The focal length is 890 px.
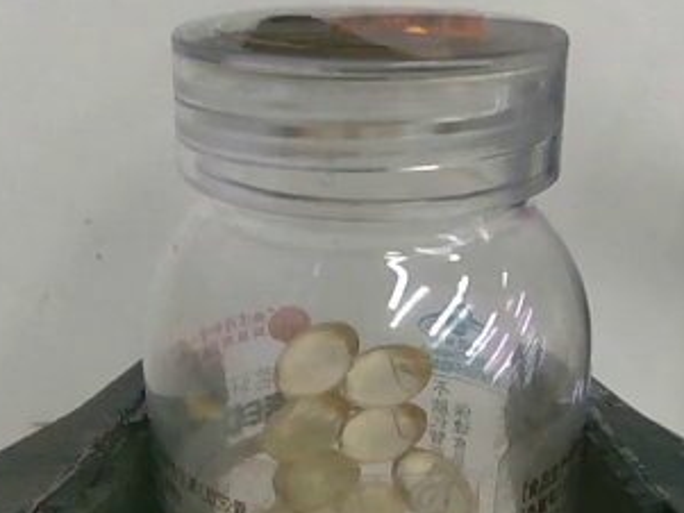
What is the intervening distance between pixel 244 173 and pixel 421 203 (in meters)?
0.017

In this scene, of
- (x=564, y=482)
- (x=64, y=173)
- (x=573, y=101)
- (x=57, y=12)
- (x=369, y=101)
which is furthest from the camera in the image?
(x=573, y=101)

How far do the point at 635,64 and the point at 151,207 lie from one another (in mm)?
273

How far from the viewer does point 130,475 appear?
10.0 cm

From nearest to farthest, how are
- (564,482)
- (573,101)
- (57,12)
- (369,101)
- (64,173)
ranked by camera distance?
(369,101)
(564,482)
(64,173)
(57,12)
(573,101)

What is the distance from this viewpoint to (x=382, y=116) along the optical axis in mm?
76

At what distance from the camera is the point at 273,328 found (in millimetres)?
86

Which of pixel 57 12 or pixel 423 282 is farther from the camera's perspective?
pixel 57 12

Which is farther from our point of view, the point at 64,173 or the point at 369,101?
the point at 64,173

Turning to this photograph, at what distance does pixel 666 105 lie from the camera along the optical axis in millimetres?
459

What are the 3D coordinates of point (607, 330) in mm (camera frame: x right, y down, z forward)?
(111, 31, 369)

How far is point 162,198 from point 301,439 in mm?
289

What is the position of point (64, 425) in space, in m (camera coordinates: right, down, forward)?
(-0.032, 0.020, 0.104)

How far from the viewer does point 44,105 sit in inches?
14.83

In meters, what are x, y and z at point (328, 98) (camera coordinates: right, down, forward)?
(-0.001, -0.013, 0.076)

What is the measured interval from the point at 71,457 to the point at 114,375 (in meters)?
0.228

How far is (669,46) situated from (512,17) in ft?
0.303

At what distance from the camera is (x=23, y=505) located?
3.17 inches

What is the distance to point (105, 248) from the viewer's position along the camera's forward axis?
34.4cm

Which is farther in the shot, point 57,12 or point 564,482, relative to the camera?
point 57,12

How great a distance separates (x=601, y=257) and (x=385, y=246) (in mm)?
327

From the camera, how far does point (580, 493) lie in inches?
4.16

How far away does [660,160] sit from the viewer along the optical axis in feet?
1.423
